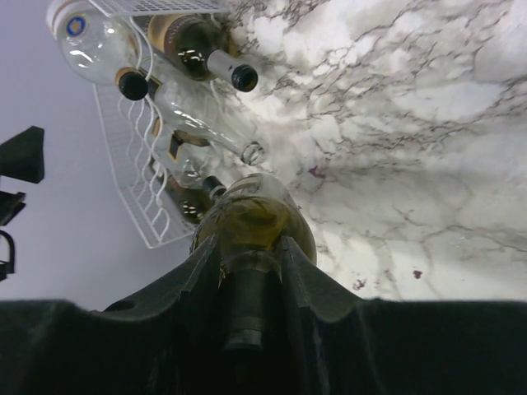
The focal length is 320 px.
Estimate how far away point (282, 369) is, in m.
0.087
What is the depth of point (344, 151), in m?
0.320
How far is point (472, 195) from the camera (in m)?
0.229
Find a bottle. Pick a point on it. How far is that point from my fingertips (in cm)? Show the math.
Where the fingertips would meet: at (253, 242), depth ≈ 14.9 cm
Bottle: at (189, 40), depth ≈ 39.2 cm
Forward = object depth − fingertip depth = 39.2 − 14.9 = 24.3 cm
Right of the fingertips ≈ -8.7 cm
Down from the fingertips ≈ -21.4 cm
Total distance = √(forward² + right² + down²) = √(24.3² + (-8.7)² + (-21.4)²) = 33.5 cm
